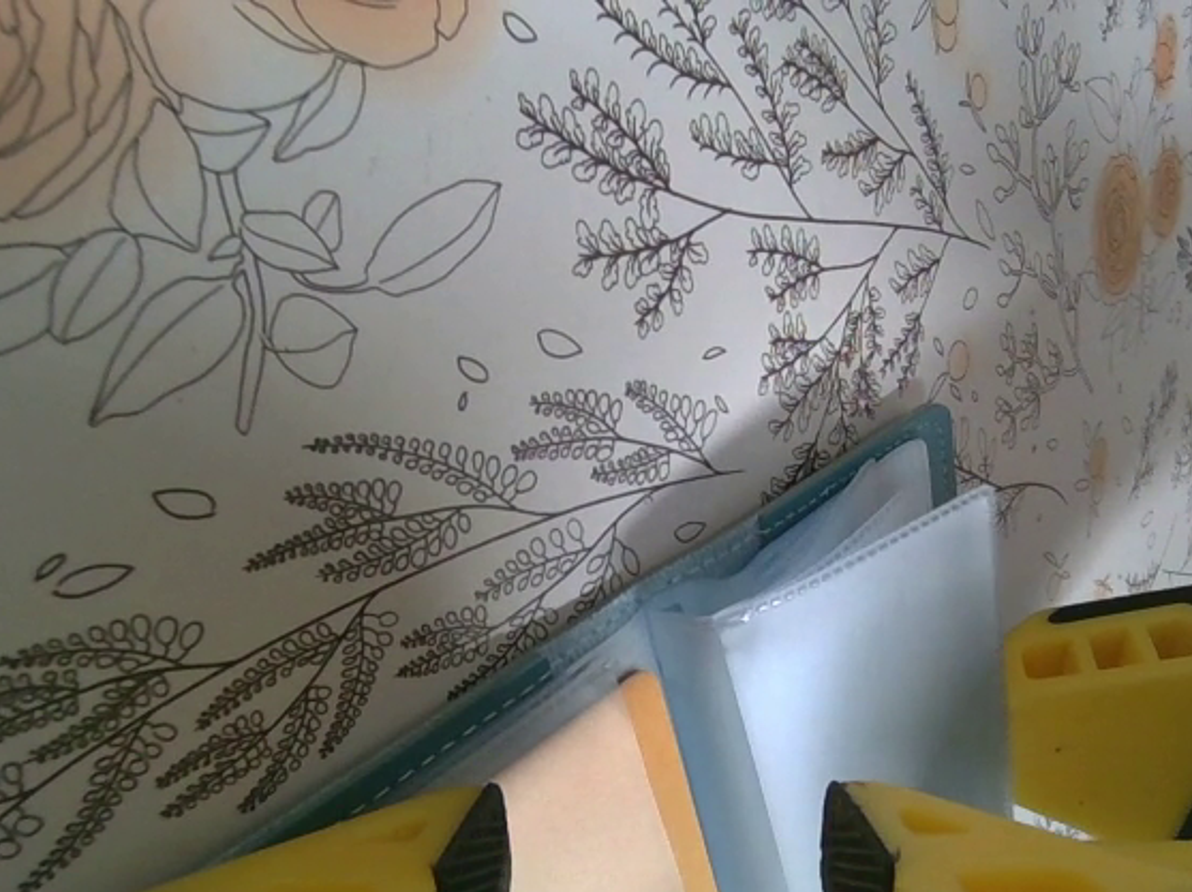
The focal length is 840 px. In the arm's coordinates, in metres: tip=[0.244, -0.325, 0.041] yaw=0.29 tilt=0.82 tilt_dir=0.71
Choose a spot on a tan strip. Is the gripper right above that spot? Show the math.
Tan strip: at (640, 694)
Going straight down, the gripper lands at: (563, 768)
Gap right in the image ≈ 0.015 m
Gap up in the image ≈ 0.005 m
Image right, in the arm's axes = (cos(yaw), sin(yaw)) = (cos(0.29), sin(0.29)) = (0.958, 0.286)
Image up, in the arm's axes = (-sin(yaw), cos(yaw)) = (-0.286, 0.958)
Move = gap right × image right + gap up × image up = 0.015 × (0.958, 0.286) + 0.005 × (-0.286, 0.958) = (0.013, 0.009) m
Goal = tip + move = (0.244, -0.325) + (0.013, 0.009) = (0.257, -0.316) m
Distance to move = √(0.013² + 0.009²) = 0.016 m
Lined up (within 0.02 m)? 0.016 < 0.02, so yes
